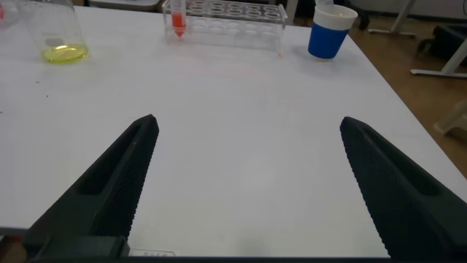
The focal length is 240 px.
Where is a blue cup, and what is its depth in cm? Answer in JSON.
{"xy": [334, 17], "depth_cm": 41.8}
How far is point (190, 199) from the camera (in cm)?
24.6
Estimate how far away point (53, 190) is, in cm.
23.8
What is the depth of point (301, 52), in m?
0.508
